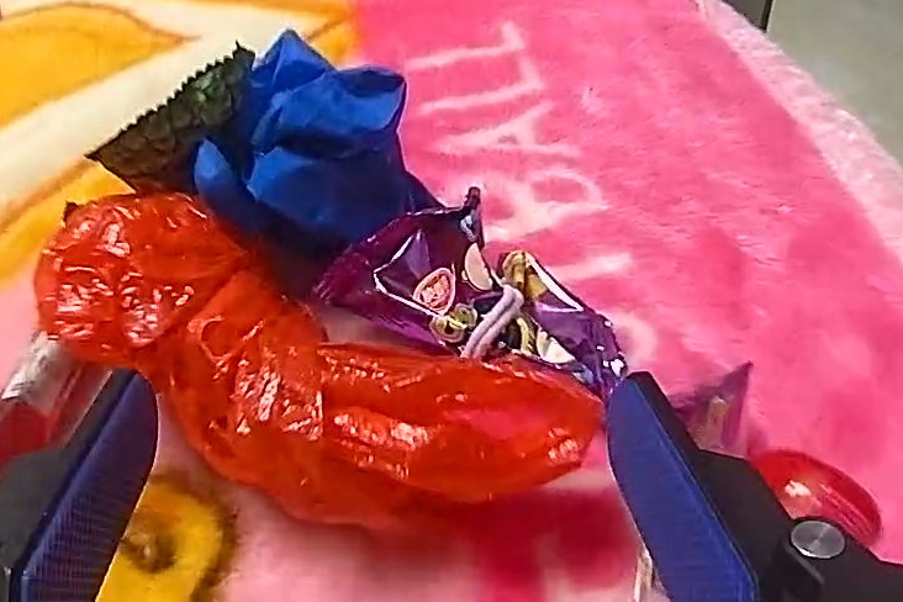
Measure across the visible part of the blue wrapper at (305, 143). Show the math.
Real size: about 5.6 cm
Edge pixels: (234, 96), (409, 211)
Apparent size = sqrt((409 - 234)^2 + (211 - 96)^2) = 209 px
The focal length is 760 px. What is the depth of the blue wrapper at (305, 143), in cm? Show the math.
Distance from the camera = focal length * real size / apparent size = 760 * 5.6 / 209 = 20.4 cm
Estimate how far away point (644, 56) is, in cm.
29.8
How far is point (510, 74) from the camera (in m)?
0.296
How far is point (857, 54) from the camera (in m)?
1.226
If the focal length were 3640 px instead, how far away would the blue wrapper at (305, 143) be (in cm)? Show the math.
Distance from the camera = focal length * real size / apparent size = 3640 * 5.6 / 209 = 97.5 cm
